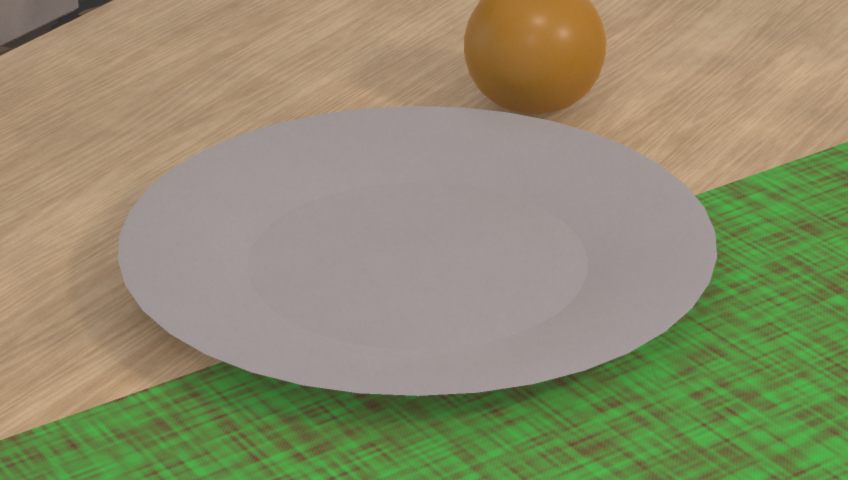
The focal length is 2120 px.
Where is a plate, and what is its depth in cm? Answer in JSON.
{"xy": [417, 250], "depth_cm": 89.6}
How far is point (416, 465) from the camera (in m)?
0.764
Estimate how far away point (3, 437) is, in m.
0.782
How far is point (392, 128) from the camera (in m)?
0.977
